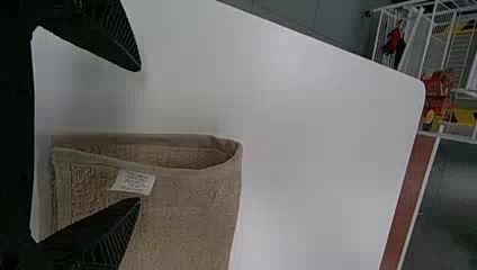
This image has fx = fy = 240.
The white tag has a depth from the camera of 20.2 centimetres.
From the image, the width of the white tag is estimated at 1.6 centimetres.
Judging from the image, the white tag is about 2.9 centimetres long.
